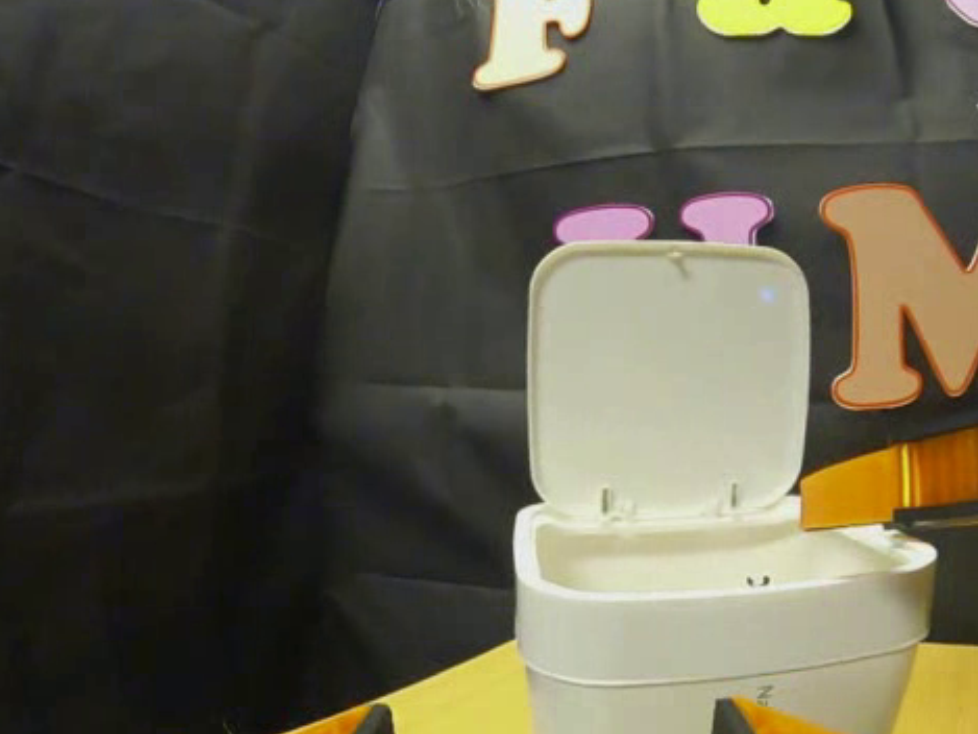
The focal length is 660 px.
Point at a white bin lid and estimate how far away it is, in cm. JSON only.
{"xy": [664, 320], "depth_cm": 42.5}
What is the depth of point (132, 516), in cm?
65.8
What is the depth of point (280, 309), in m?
0.914
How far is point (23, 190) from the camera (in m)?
0.475
